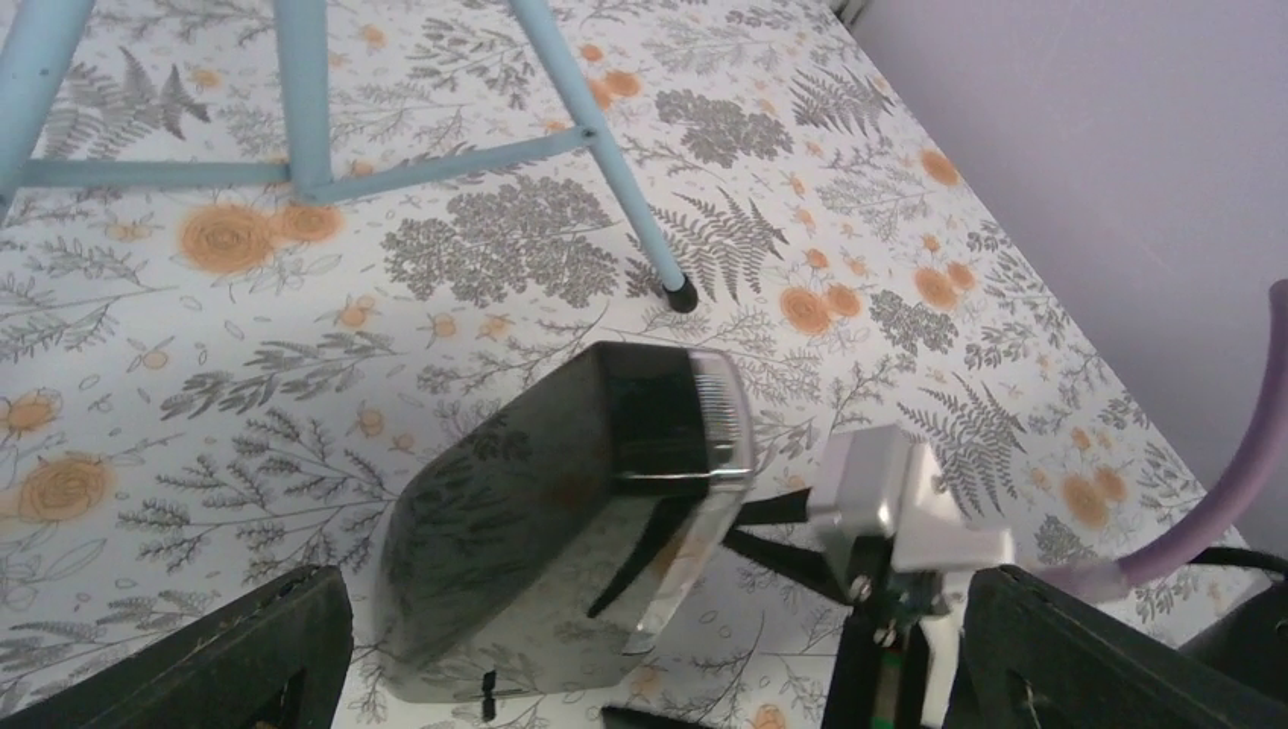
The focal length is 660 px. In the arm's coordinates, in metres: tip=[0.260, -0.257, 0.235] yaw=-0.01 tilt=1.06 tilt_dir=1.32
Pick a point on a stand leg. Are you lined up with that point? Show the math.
Stand leg: at (628, 196)
Where the gripper would land if lowered straight down: (457, 722)
Gap right in the image ~ 0.040 m
Gap up in the image ~ 0.234 m
Image right, in the arm's axes = (cos(yaw), sin(yaw)) = (cos(-0.01), sin(-0.01)) = (1.000, -0.010)
Image up, in the arm's axes = (-sin(yaw), cos(yaw)) = (0.010, 1.000)
Move = gap right * image right + gap up * image up = 0.040 * (1.000, -0.010) + 0.234 * (0.010, 1.000) = (0.042, 0.234) m
Goal = tip + move = (0.260, -0.257) + (0.042, 0.234) = (0.302, -0.023) m
Length of the move = sqrt(0.042**2 + 0.234**2) = 0.238 m
Lined up (within 0.02 m)? 0.238 >= 0.02, so no
